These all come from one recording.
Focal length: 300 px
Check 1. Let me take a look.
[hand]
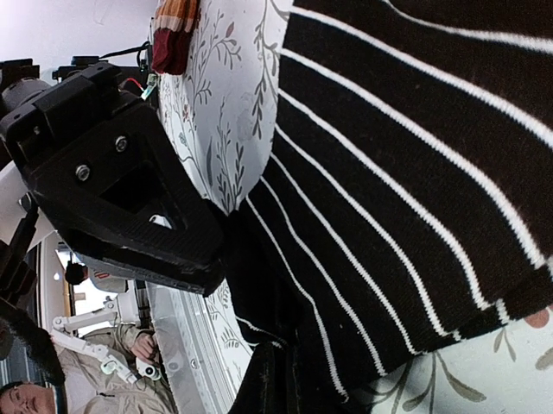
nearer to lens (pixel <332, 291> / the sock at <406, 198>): sock at <406, 198>
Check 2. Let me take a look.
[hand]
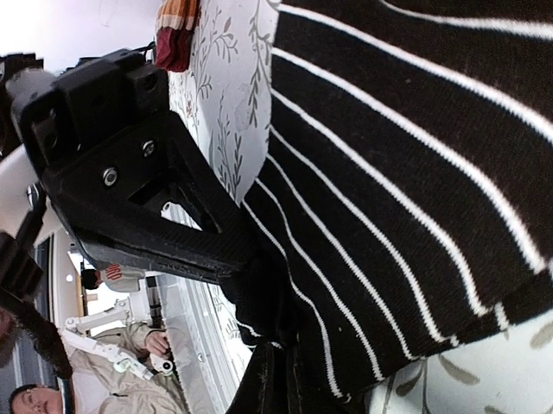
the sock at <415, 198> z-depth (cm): 6
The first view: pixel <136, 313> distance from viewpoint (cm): 86
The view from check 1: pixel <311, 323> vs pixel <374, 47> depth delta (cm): 3
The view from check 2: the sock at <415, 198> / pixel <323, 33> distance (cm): 5
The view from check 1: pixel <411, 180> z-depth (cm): 5
